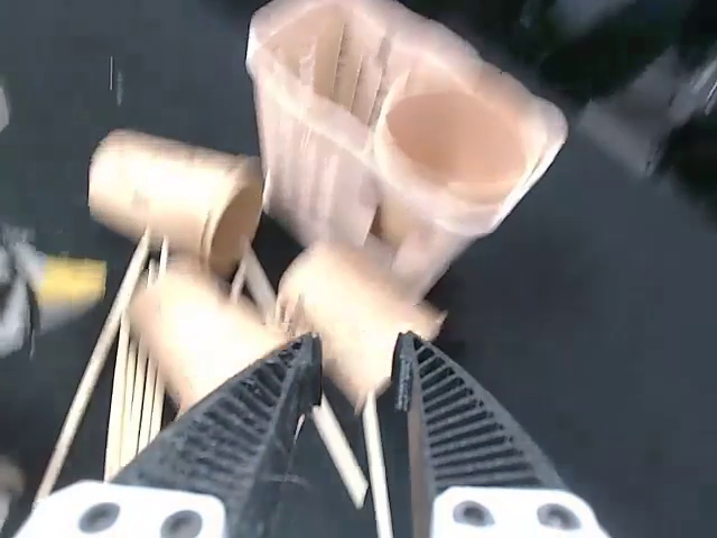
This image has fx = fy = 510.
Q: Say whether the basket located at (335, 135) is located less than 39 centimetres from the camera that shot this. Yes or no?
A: yes
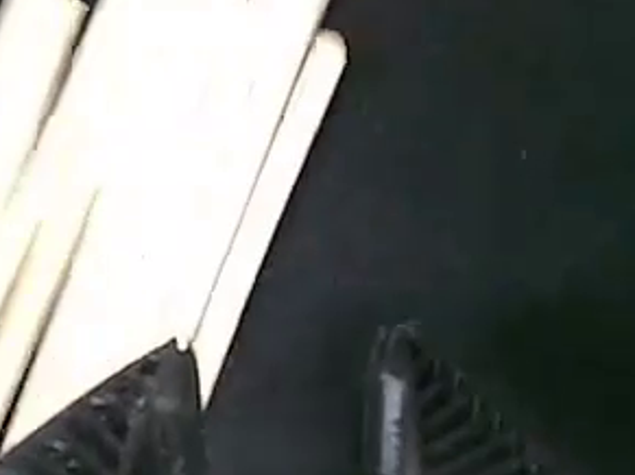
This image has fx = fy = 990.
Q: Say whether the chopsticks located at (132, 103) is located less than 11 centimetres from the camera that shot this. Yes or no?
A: no
